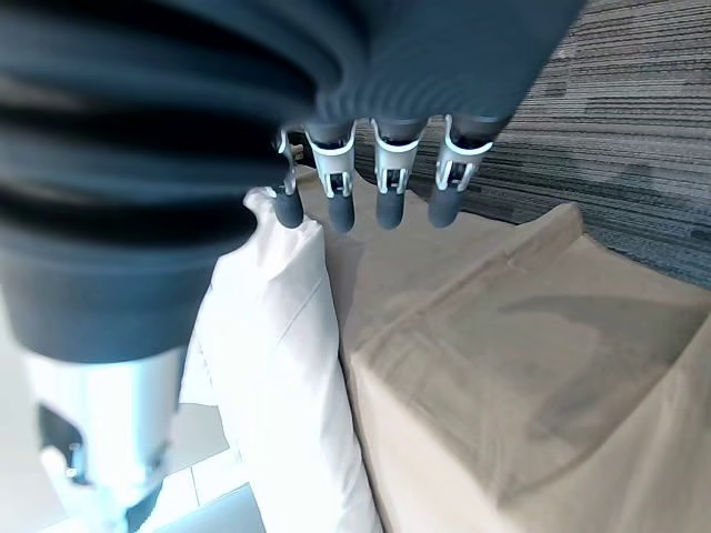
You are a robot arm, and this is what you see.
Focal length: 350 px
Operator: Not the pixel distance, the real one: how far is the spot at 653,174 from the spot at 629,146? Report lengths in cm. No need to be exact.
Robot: 6 cm
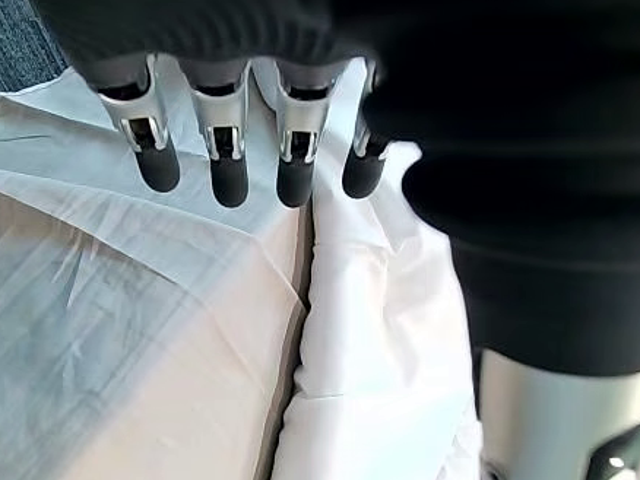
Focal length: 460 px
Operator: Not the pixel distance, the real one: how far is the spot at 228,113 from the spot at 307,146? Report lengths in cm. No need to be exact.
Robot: 3 cm
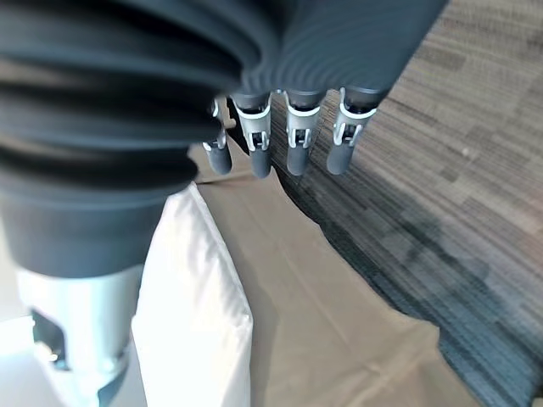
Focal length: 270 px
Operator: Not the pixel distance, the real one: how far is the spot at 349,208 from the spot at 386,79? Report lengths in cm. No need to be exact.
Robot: 75 cm
